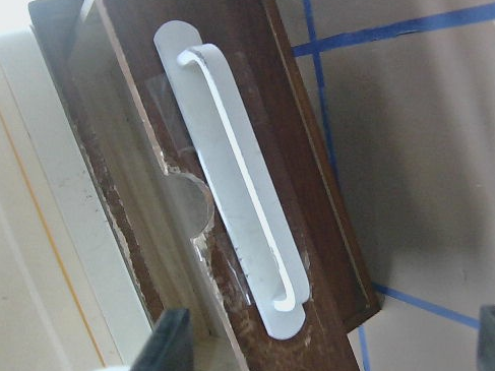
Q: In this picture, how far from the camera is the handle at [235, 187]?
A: Roughly 29.0 centimeters.
